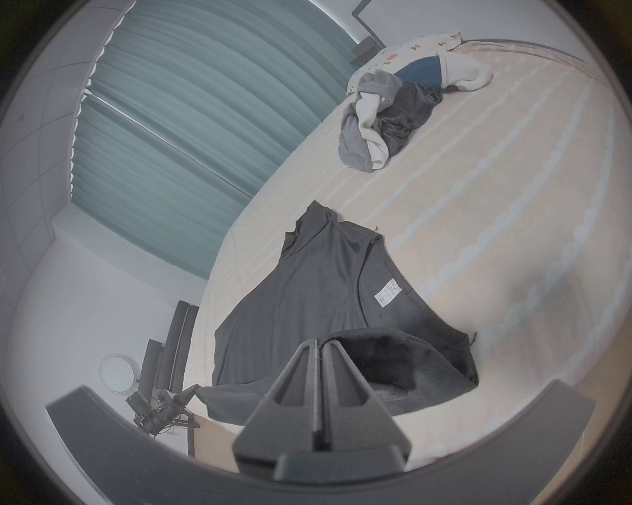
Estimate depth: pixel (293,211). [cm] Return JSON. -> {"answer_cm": 52.7}
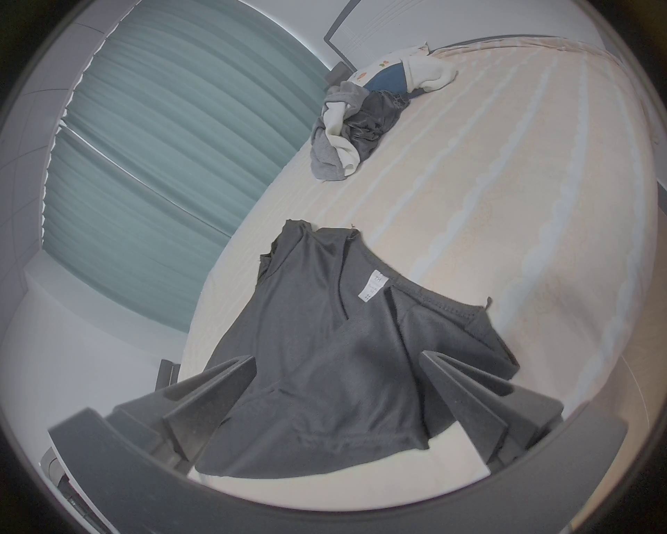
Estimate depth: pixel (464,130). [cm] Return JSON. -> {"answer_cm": 17.7}
